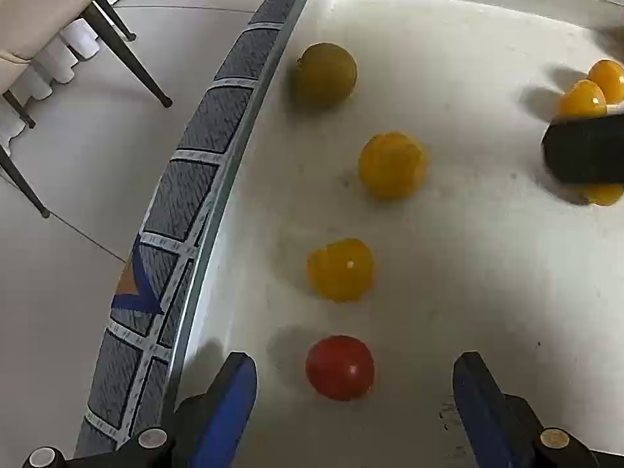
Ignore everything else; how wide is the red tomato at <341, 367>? 2.2 cm
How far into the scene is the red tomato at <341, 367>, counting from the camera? 11.8 cm
